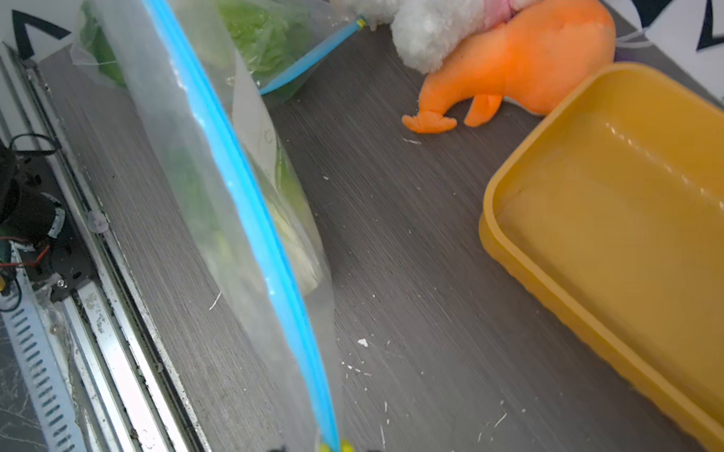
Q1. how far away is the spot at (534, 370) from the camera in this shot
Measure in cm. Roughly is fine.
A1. Roughly 36 centimeters from the viewpoint.

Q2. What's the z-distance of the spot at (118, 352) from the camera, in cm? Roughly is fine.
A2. Somewhere near 37 centimeters.

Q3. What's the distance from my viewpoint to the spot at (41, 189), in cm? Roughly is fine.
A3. About 44 centimeters.

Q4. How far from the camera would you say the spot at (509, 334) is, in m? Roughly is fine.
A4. The spot at (509, 334) sits about 0.38 meters away.

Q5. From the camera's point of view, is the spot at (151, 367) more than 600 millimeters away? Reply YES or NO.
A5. NO

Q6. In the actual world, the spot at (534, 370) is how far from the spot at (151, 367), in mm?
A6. Straight line: 407 millimeters.

